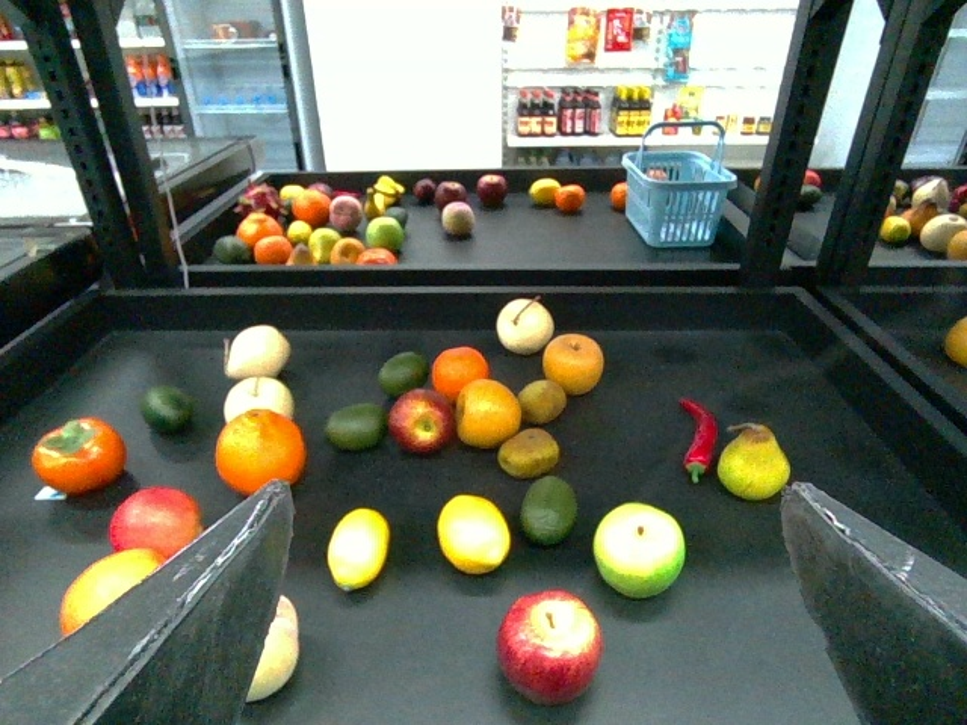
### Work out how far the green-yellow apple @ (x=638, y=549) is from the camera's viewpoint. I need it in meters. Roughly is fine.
Close to 0.54 meters.

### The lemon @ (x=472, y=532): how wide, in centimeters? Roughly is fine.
Just about 7 centimeters.

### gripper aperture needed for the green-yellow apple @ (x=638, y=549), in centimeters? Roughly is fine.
8 centimeters, roughly.

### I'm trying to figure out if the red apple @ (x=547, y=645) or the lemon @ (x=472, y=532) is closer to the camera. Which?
The closer one is the red apple.

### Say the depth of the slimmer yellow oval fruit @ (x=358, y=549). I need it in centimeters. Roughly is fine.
Depth: 56 centimeters.

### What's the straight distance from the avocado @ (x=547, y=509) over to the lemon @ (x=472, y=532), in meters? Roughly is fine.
It comes to 0.08 meters.

